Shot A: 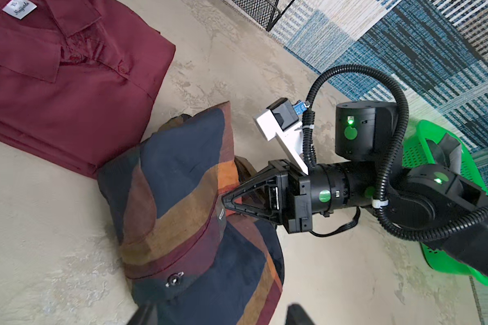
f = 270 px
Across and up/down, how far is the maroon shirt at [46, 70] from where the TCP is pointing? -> Move 8.2 inches left and 1.2 inches up.
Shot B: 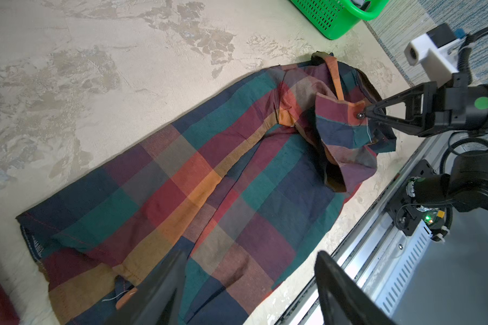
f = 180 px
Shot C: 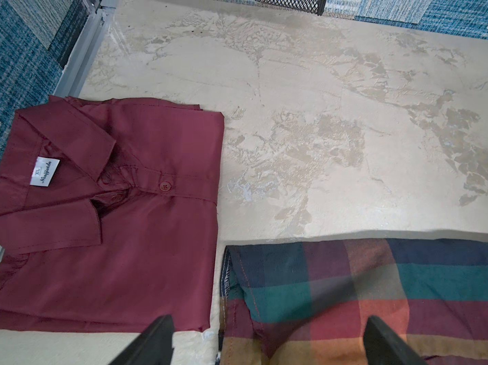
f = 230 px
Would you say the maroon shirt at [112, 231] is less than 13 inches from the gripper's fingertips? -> yes
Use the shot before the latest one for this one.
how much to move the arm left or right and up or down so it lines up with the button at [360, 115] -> Translate 7.9 inches right and 0.2 inches up.
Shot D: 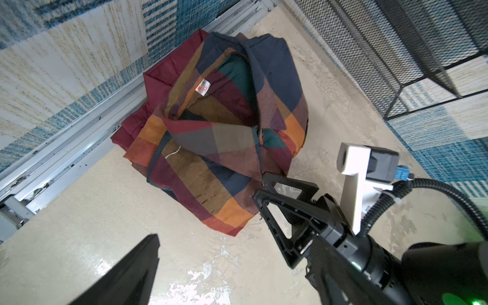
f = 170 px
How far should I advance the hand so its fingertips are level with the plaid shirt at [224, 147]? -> It's 5.1 inches.
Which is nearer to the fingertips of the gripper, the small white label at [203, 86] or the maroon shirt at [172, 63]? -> It's the small white label.
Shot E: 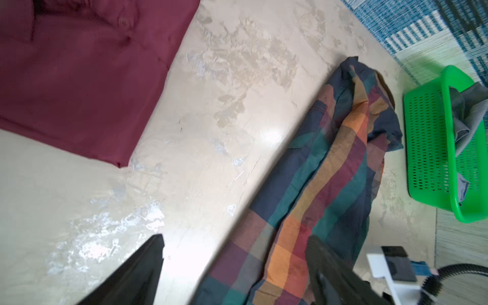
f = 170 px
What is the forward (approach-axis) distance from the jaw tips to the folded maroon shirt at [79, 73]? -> 5.3 inches in the pointing direction.
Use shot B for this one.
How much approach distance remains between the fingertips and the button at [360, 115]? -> About 10.0 inches along the axis.
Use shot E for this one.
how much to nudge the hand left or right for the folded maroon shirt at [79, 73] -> Approximately 6.4 inches left.
